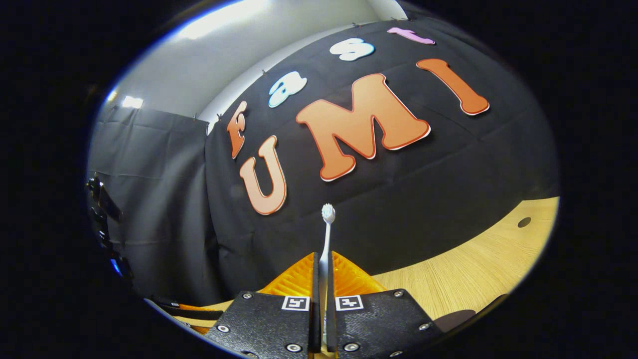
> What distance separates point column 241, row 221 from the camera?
Point column 241, row 221 sits about 717 millimetres away.
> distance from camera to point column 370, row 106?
About 415 millimetres from the camera.
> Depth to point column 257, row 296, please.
Roughly 61 millimetres from the viewpoint.
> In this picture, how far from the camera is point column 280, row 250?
Roughly 584 millimetres.
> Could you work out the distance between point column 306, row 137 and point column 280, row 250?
About 504 millimetres.
